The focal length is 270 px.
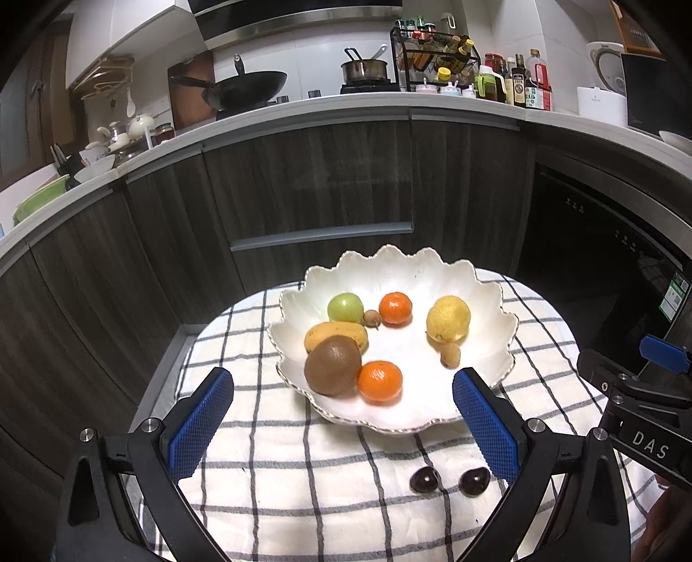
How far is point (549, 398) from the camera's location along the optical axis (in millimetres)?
229

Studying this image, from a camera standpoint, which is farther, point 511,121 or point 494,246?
point 494,246

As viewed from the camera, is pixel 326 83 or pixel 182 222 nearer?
pixel 182 222

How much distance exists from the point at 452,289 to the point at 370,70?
32.20 inches

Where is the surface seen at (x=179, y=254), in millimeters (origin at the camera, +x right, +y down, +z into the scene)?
(-589, -141, 823)

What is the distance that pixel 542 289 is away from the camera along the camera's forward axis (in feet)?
2.222

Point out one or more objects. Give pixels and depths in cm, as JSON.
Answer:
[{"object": "cloth", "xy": [277, 467], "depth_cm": 22.1}, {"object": "bowl", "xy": [497, 341], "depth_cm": 26.5}]

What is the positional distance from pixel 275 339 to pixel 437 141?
662 millimetres

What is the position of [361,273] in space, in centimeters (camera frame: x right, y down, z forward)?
(2.8, -3.1, 40.2)

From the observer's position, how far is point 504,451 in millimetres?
59

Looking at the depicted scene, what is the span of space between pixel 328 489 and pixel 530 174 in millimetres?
920

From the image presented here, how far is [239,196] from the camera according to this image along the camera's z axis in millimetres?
715

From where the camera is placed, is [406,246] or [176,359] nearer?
[406,246]

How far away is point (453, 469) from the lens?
0.653ft

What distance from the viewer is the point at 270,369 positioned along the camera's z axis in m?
0.327

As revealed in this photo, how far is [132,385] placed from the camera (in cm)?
67.8

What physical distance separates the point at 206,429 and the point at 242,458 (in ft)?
0.668

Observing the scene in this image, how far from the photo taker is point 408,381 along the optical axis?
0.286 metres
